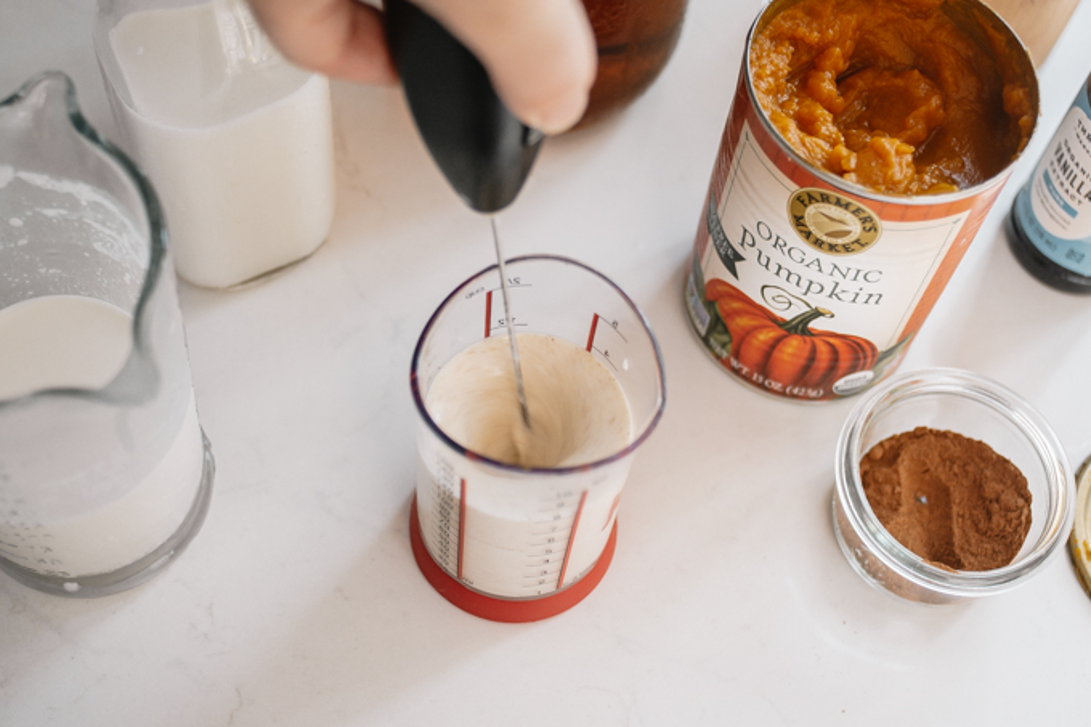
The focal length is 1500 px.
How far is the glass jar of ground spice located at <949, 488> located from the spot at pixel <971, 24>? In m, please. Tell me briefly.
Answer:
Around 0.148m, point to point.
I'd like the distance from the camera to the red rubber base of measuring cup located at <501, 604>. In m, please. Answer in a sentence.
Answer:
It's about 0.472m away.
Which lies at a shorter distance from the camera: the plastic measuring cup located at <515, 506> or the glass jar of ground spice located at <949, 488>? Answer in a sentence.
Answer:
It's the plastic measuring cup.
